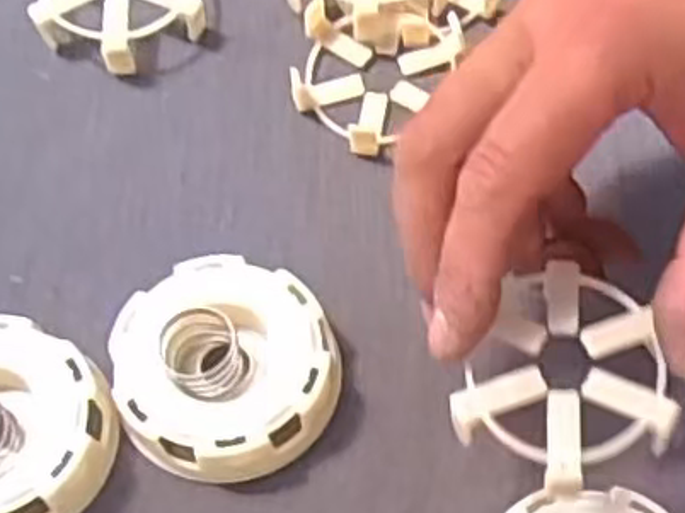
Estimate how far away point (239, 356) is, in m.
0.31
